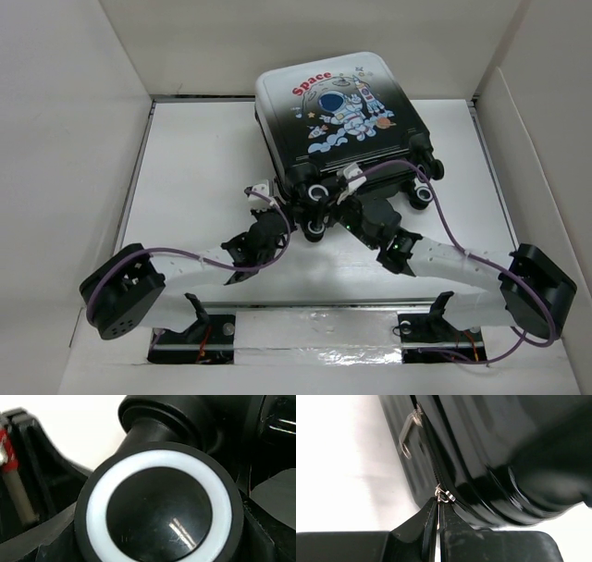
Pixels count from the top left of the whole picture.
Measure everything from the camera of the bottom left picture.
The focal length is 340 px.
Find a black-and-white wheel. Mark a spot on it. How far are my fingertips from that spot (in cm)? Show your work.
Where the fingertips would meet: at (160, 495), depth ≈ 14.9 cm
Black-and-white wheel: at (159, 525), depth ≈ 10.2 cm
Ahead = object depth - fingertip depth = 10.2 - 14.9 = -4.7 cm
Right of the fingertips ≈ 0.1 cm
Down from the fingertips ≈ 0.3 cm
Total distance = √(ahead² + right² + down²) = √((-4.7)² + 0.1² + 0.3²) = 4.7 cm
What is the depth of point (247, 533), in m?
0.10
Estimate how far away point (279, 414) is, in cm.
12.0
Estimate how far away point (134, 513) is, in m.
0.10
